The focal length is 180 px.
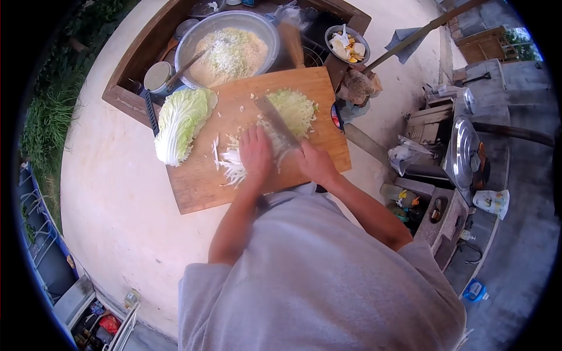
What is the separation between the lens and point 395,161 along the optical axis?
1319 mm

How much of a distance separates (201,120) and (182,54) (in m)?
0.351

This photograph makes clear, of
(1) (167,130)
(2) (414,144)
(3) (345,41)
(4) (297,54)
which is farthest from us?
(2) (414,144)

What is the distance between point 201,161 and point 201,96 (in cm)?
19.7

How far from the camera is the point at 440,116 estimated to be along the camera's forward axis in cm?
119.8

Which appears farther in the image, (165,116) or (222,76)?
(222,76)

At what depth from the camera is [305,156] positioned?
1.376 ft

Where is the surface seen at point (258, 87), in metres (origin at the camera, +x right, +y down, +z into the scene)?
(-0.109, -0.269, 0.503)

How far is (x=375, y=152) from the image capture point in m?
1.680

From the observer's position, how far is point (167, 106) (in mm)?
427

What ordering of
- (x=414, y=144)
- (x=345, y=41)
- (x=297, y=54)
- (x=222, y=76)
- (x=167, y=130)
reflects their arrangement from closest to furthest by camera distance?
(x=167, y=130) → (x=345, y=41) → (x=222, y=76) → (x=297, y=54) → (x=414, y=144)

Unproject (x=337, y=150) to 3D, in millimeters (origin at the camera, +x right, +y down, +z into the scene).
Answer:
(140, -77, 568)

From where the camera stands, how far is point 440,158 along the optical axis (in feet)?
3.346

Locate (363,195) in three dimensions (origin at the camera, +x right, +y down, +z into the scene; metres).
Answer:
(0.157, 0.048, 0.389)

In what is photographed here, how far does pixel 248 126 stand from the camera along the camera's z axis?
20.02 inches

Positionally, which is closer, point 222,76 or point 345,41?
point 345,41

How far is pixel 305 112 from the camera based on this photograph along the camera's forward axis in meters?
0.511

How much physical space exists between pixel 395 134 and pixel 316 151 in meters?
1.759

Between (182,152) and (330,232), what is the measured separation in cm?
44.2

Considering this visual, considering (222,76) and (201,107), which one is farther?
(222,76)

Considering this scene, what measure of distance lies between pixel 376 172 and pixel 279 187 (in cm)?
144.5

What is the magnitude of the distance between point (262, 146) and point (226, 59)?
39.6 centimetres

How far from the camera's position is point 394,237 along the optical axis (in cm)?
34.3
